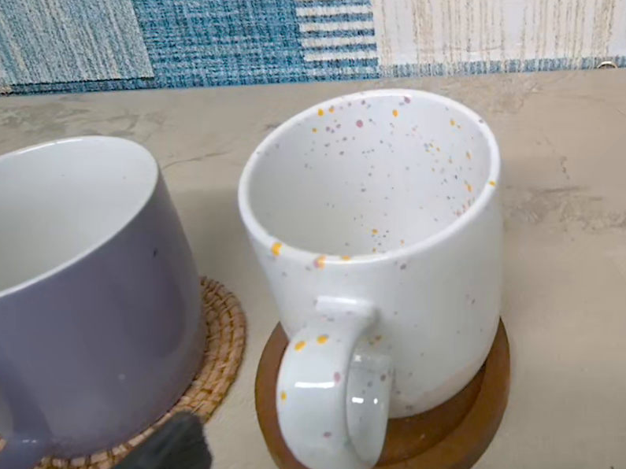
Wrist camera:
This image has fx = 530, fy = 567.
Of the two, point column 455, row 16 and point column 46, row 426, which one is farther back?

Point column 455, row 16.

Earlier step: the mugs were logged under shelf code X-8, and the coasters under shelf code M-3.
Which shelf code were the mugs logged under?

The mugs were logged under shelf code X-8.

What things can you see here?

There are two mugs, two coasters, a blue and white woven-looking fabric, a beige surface and a dark object at the bottom edge.

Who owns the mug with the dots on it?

I can't tell from the photo.

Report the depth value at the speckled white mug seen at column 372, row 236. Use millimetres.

Approximately 262 millimetres.

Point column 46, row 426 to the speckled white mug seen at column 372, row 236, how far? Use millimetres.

Approximately 134 millimetres.

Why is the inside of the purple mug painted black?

The inside of the purple mug isn't black; it's white.

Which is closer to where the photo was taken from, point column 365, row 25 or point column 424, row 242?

Point column 424, row 242.

